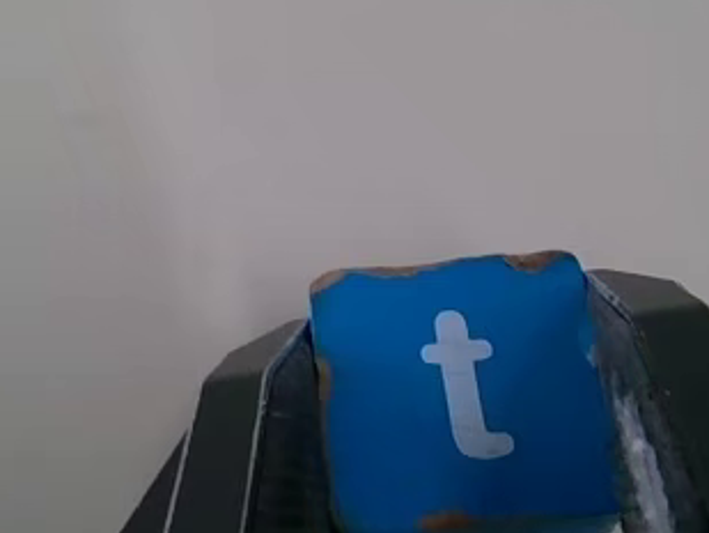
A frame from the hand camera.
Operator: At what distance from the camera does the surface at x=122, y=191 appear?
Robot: 12.8 centimetres
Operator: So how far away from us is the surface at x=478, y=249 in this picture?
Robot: 12.7 centimetres
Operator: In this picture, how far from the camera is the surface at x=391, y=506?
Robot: 9.4 centimetres
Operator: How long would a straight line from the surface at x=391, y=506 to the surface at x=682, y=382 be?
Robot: 3.5 centimetres
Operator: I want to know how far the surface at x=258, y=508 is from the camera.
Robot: 6.9 centimetres
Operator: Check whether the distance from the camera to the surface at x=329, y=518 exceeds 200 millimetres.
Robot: No
